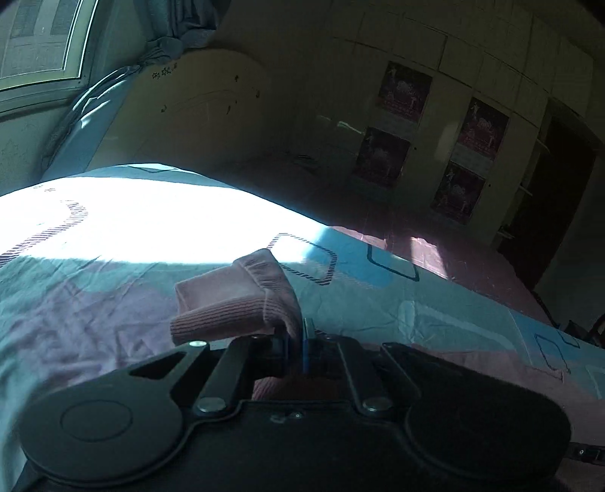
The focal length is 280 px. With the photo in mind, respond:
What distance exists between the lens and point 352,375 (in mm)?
75

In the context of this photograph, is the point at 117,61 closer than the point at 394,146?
Yes

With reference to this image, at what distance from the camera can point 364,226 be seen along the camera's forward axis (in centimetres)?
141.4

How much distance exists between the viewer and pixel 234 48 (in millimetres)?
1043

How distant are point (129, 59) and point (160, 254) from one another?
0.781m

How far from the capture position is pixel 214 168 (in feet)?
4.335

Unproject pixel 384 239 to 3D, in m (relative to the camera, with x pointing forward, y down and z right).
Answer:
(1.260, -0.087, 0.408)

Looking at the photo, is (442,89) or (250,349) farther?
(442,89)

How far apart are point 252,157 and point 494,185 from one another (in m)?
2.067

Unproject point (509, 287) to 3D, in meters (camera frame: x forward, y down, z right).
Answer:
(1.142, 0.149, 1.097)

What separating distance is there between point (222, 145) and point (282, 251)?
109.1cm

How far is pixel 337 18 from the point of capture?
171.9 centimetres

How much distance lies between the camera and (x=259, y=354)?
0.330ft

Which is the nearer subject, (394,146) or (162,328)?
(162,328)

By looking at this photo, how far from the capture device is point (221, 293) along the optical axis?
162mm

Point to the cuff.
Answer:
(235, 299)

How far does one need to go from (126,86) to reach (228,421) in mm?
915

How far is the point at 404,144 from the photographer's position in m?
2.104
